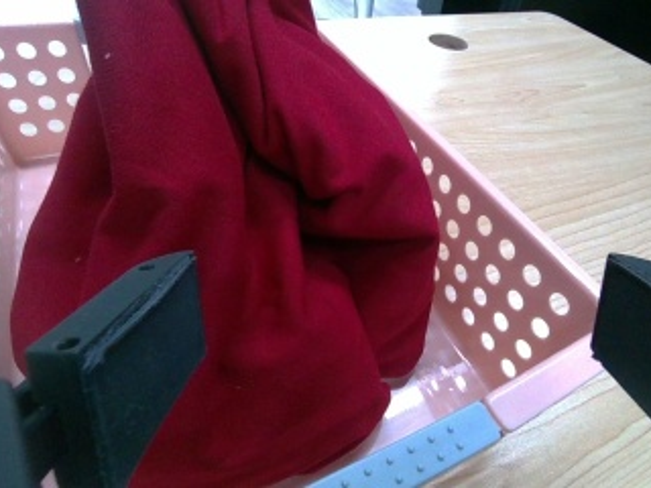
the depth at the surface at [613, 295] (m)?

about 0.084 meters

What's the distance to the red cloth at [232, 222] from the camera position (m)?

about 0.129 meters

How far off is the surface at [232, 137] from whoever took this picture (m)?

about 0.141 meters

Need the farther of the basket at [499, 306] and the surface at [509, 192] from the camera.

the surface at [509, 192]

